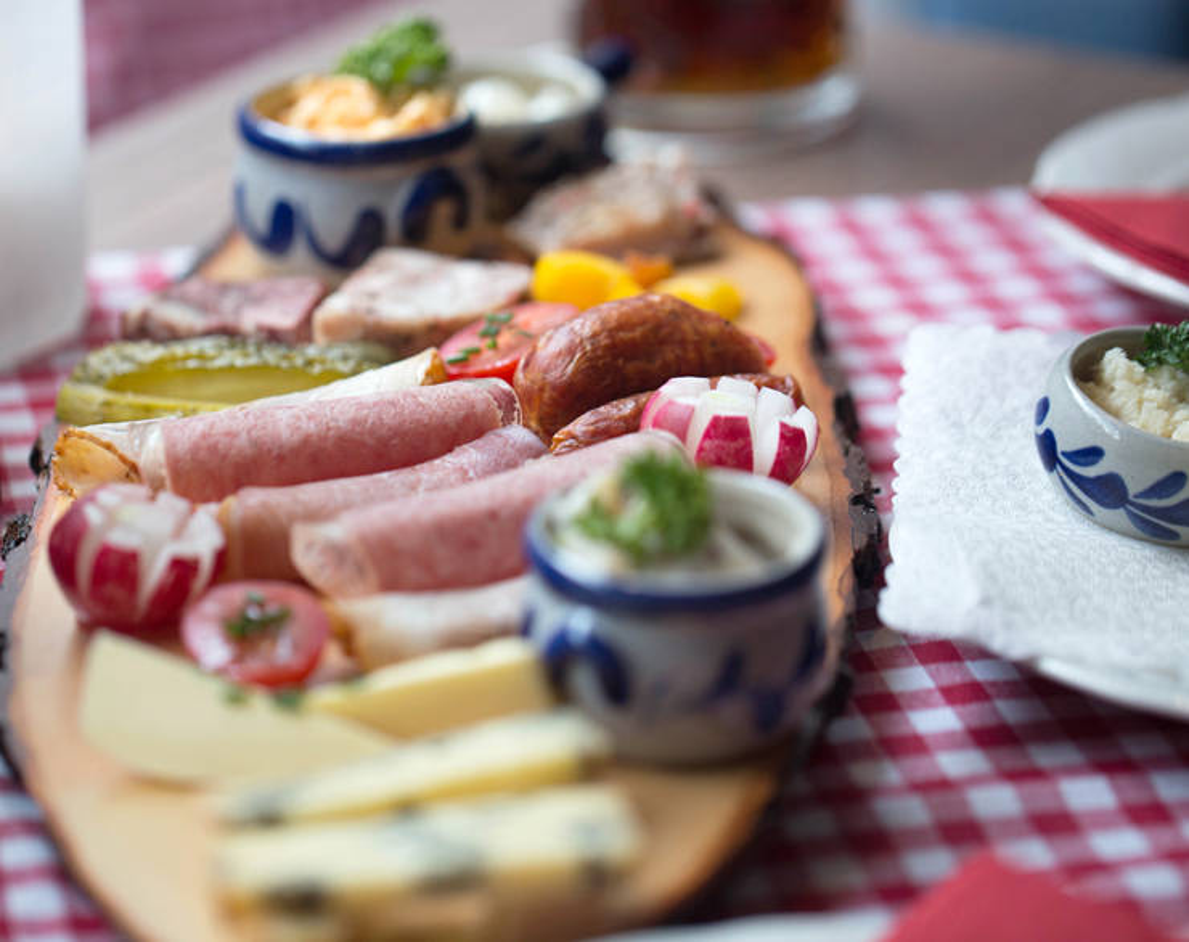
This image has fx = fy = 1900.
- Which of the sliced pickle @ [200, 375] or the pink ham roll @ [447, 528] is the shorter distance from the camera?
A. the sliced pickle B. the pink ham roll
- B. the pink ham roll
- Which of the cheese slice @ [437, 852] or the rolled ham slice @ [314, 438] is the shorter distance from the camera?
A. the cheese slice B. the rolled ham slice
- A. the cheese slice
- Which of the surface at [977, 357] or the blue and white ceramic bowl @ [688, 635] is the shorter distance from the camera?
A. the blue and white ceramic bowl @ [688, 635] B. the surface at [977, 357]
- A. the blue and white ceramic bowl @ [688, 635]
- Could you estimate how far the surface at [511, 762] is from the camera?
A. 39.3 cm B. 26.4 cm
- A. 39.3 cm
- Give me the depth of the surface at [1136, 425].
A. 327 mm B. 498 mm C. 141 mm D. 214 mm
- B. 498 mm
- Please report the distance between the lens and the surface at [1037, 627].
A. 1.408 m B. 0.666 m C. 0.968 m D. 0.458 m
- D. 0.458 m
